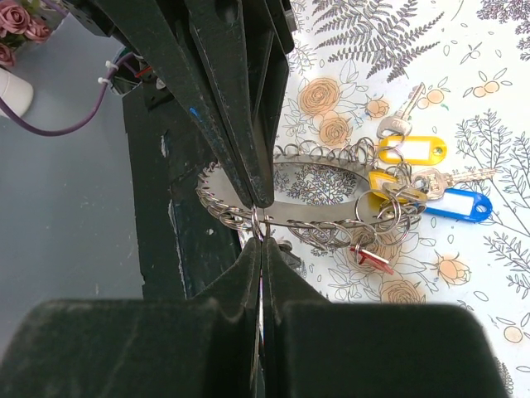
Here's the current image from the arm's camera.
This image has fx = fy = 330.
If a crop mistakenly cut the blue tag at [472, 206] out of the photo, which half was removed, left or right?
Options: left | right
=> right
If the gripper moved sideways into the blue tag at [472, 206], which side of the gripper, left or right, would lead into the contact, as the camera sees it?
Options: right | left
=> right
